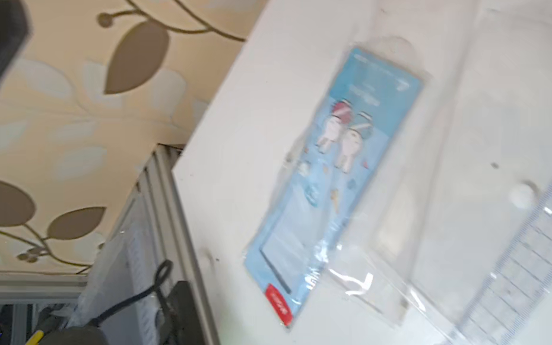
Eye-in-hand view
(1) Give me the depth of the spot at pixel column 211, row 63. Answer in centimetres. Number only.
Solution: 56.3
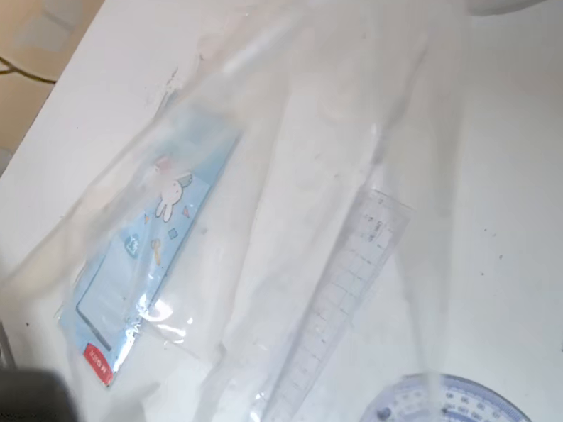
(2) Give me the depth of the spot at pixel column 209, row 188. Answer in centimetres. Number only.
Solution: 34.8
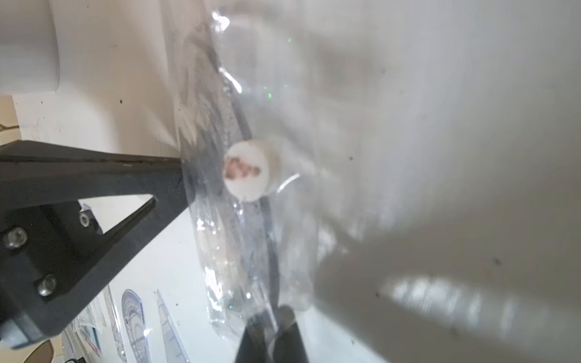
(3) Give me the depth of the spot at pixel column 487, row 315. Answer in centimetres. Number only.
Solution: 6.9
